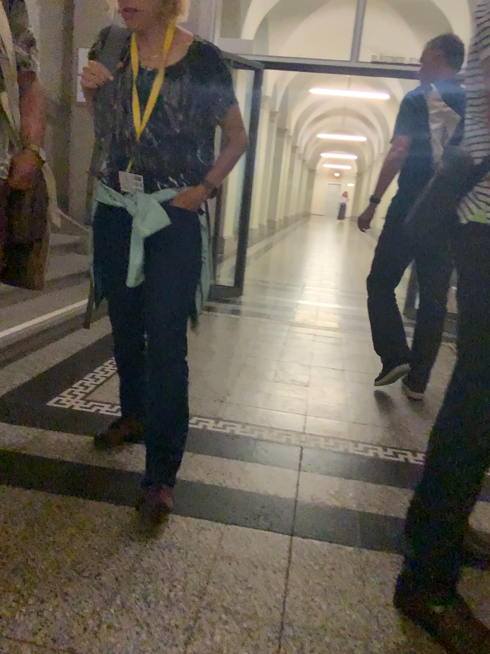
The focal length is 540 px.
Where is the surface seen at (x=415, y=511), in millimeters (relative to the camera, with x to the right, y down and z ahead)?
(416, 462, 1312)

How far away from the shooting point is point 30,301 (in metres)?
3.41

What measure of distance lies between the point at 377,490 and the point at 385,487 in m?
0.04

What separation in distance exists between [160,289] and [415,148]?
5.05 feet

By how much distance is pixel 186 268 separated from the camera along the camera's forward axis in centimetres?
170

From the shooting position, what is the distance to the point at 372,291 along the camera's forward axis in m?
2.90

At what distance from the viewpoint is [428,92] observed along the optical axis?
2.42 metres

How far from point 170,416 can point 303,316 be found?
2.93 m

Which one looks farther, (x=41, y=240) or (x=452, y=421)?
(x=41, y=240)

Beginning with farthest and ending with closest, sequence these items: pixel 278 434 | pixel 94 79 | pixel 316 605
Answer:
pixel 278 434
pixel 94 79
pixel 316 605

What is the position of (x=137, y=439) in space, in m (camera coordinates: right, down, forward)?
(-0.41, 0.46, 2.07)

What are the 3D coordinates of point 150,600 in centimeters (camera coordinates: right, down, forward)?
(-22, 67, 130)

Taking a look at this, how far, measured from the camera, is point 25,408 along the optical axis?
229 centimetres

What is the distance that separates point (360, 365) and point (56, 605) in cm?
244

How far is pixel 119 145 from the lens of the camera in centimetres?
166

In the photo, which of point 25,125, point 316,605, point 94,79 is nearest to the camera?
point 316,605

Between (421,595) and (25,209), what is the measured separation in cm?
149

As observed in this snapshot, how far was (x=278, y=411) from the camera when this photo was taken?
2.54 meters

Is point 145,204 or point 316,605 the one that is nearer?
point 316,605

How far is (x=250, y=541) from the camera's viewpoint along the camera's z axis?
1.56m

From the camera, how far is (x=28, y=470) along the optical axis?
1.81 metres

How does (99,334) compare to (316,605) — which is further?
(99,334)

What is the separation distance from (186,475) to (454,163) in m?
1.29
